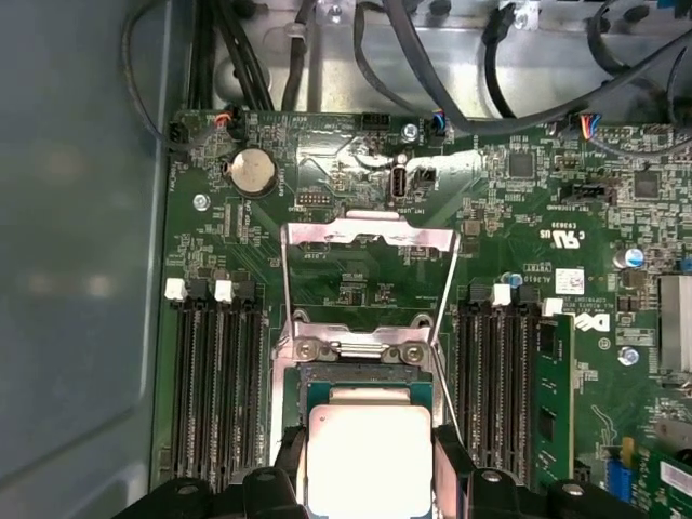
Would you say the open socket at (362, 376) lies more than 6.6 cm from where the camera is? yes
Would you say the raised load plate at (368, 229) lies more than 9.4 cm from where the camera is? yes
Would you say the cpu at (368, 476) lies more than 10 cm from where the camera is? yes
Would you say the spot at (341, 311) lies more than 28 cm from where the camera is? no
